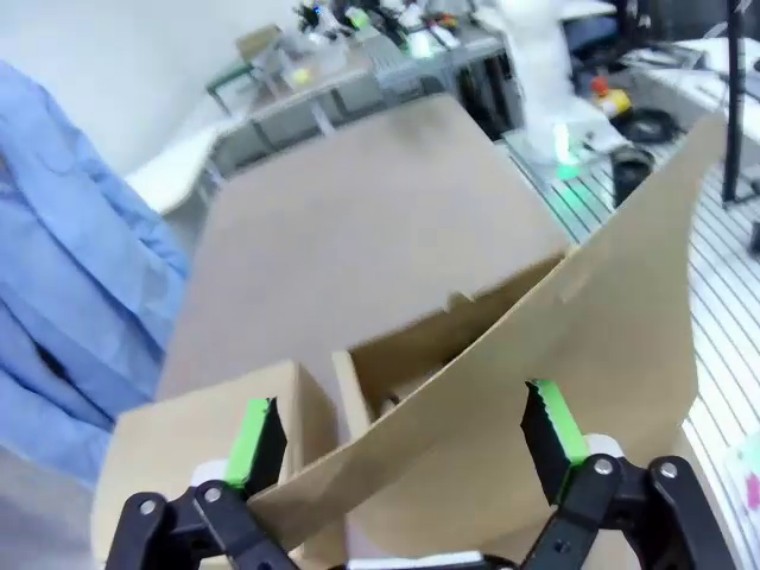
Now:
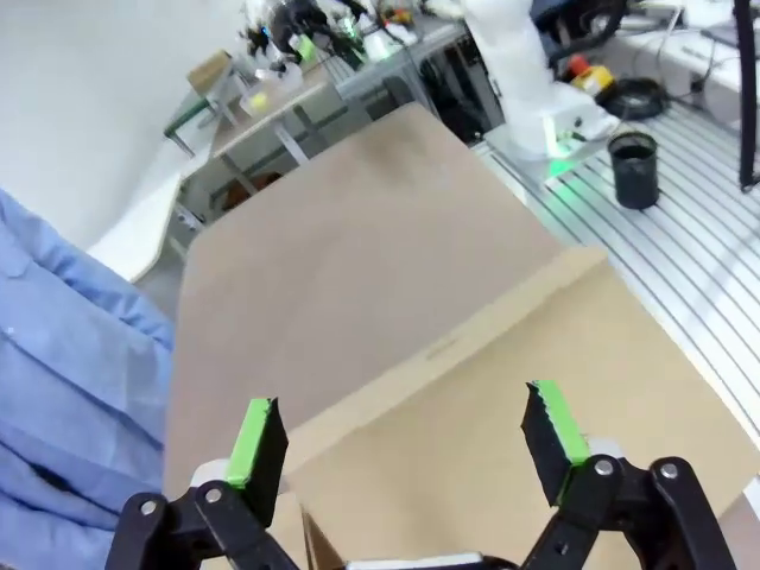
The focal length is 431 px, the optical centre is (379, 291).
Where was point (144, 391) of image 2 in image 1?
[155, 301]
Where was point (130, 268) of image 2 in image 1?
[159, 201]
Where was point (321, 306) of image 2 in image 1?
[332, 247]
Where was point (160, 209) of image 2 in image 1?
[193, 155]
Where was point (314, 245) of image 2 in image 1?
[335, 198]
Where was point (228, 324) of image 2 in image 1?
[244, 254]
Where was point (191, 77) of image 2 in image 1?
[239, 43]
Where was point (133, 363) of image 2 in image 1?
[148, 276]
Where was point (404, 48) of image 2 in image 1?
[446, 50]
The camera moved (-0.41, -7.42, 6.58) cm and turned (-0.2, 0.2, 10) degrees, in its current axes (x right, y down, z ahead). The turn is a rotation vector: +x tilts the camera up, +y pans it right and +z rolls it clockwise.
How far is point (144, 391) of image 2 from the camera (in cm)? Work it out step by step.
Same point in image 1: (155, 301)
Lens distortion: too large to triangulate
Estimated depth ≈ 60.4 cm
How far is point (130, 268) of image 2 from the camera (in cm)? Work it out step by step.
Same point in image 1: (159, 201)
Lens distortion: too large to triangulate
Estimated depth ≈ 102.7 cm
